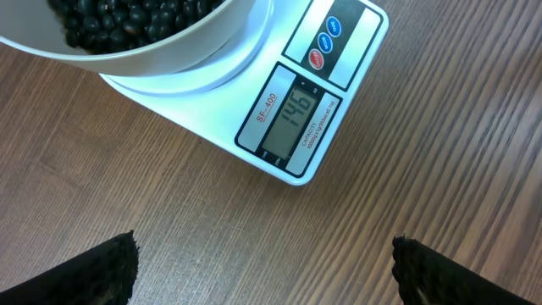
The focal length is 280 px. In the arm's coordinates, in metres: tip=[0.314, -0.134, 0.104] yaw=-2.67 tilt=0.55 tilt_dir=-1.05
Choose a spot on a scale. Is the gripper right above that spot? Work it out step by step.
Scale: at (262, 97)
Spot straight below the gripper: (275, 211)
Gap right in the image ≈ -0.009 m
Gap up in the image ≈ 0.083 m
Image right, in the arm's axes = (cos(yaw), sin(yaw)) = (cos(-2.67), sin(-2.67)) = (-0.891, -0.454)
Image up, in the arm's axes = (-sin(yaw), cos(yaw)) = (0.454, -0.891)
Move = gap right × image right + gap up × image up = -0.009 × (-0.891, -0.454) + 0.083 × (0.454, -0.891) = (0.046, -0.070) m
New position = tip + move = (0.314, -0.134) + (0.046, -0.070) = (0.360, -0.204) m
Length of the move = √(0.046² + (-0.070)²) = 0.084 m
Lined up (within 0.02 m)? 0.084 ≥ 0.02, so no
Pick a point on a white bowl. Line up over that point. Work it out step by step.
White bowl: at (30, 26)
Spot straight below the gripper: (275, 211)
Gap right in the image ≈ -0.134 m
Gap up in the image ≈ 0.107 m
Image right, in the arm's axes = (cos(yaw), sin(yaw)) = (cos(-2.67), sin(-2.67)) = (-0.891, -0.454)
Image up, in the arm's axes = (-sin(yaw), cos(yaw)) = (0.454, -0.891)
Move = gap right × image right + gap up × image up = -0.134 × (-0.891, -0.454) + 0.107 × (0.454, -0.891) = (0.168, -0.035) m
New position = tip + move = (0.314, -0.134) + (0.168, -0.035) = (0.482, -0.169) m
Length of the move = √(0.168² + (-0.035)²) = 0.172 m
Lined up to begin with (within 0.02 m)? 0.172 ≥ 0.02, so no
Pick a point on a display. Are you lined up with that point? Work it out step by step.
Display: at (298, 106)
Spot straight below the gripper: (275, 211)
Gap right in the image ≈ 0.017 m
Gap up in the image ≈ 0.078 m
Image right, in the arm's axes = (cos(yaw), sin(yaw)) = (cos(-2.67), sin(-2.67)) = (-0.891, -0.454)
Image up, in the arm's axes = (-sin(yaw), cos(yaw)) = (0.454, -0.891)
Move = gap right × image right + gap up × image up = 0.017 × (-0.891, -0.454) + 0.078 × (0.454, -0.891) = (0.020, -0.077) m
New position = tip + move = (0.314, -0.134) + (0.020, -0.077) = (0.334, -0.211) m
Length of the move = √(0.020² + (-0.077)²) = 0.080 m
Lined up (within 0.02 m)? 0.080 ≥ 0.02, so no
